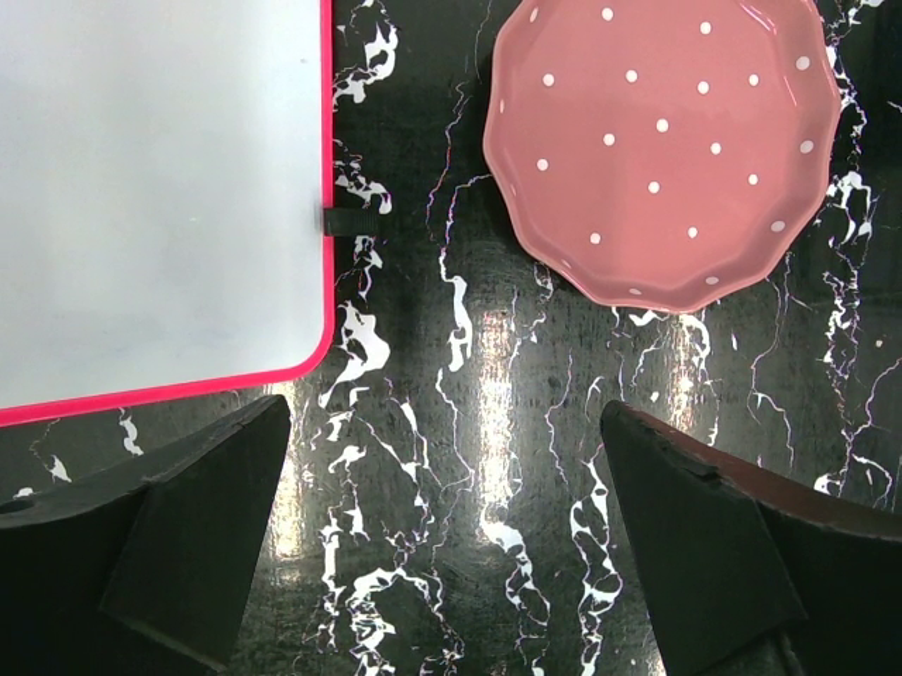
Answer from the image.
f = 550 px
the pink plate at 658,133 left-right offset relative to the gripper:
0.112 m right.
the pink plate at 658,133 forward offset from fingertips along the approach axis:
0.196 m.
